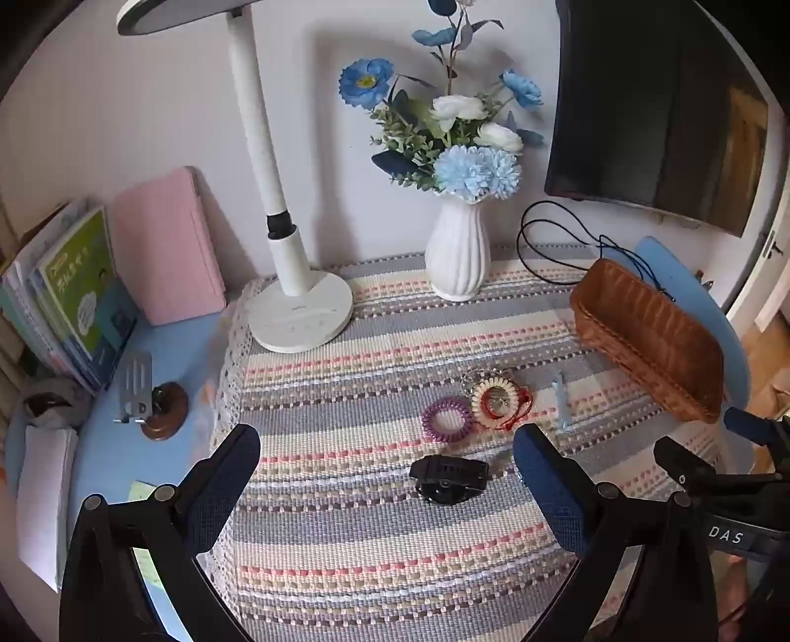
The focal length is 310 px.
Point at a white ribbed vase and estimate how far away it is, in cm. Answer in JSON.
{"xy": [456, 253], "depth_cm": 38.2}
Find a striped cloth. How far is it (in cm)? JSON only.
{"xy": [330, 547], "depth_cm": 24.2}
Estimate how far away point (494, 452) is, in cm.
30.0
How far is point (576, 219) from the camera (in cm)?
51.1
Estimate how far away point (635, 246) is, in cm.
57.1
